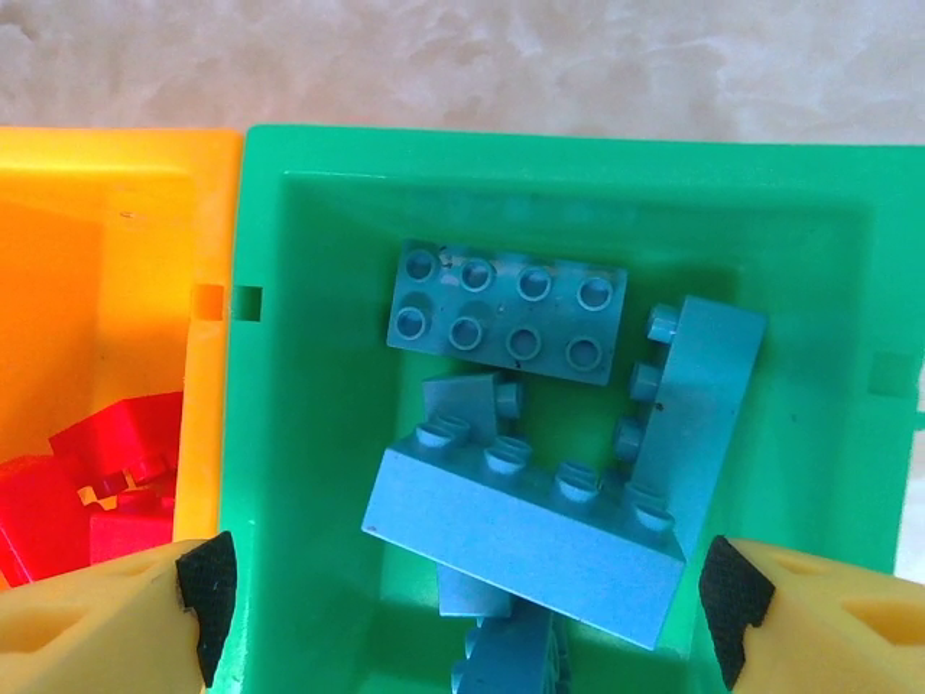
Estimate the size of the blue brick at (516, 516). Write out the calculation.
True span ≈ 6.3 cm
Edge pixels: (381, 461), (677, 582)
Apparent span = √((677 − 381)² + (582 − 461)²) = 320 px
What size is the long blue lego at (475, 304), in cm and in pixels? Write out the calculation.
True span ≈ 6.2 cm
Edge pixels: (395, 291), (617, 328)
Apparent span = √((617 − 395)² + (328 − 291)²) = 225 px
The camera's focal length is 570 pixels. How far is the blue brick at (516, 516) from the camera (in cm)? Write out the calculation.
Depth = focal length × true span ÷ apparent span = 570 × 6.3 ÷ 320 = 11.2 cm
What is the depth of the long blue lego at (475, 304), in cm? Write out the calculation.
Depth = focal length × true span ÷ apparent span = 570 × 6.2 ÷ 225 = 15.7 cm
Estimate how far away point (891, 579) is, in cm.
7.4
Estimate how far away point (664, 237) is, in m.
0.13
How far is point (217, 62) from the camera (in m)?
0.20
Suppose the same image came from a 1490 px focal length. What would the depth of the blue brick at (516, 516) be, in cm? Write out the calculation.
Depth = focal length × true span ÷ apparent span = 1490 × 6.3 ÷ 320 = 29.3 cm
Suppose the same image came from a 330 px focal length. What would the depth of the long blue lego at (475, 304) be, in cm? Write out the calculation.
Depth = focal length × true span ÷ apparent span = 330 × 6.2 ÷ 225 = 9.1 cm
